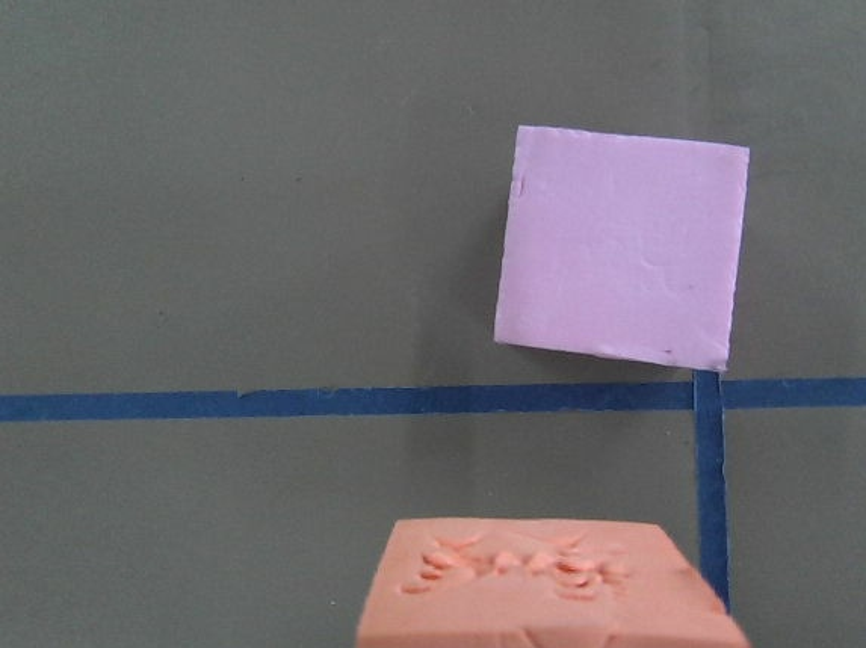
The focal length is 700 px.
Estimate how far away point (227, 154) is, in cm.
25.5
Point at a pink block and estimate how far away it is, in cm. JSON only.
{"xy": [623, 236], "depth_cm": 18.7}
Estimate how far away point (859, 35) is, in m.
0.242
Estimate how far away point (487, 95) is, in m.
0.250
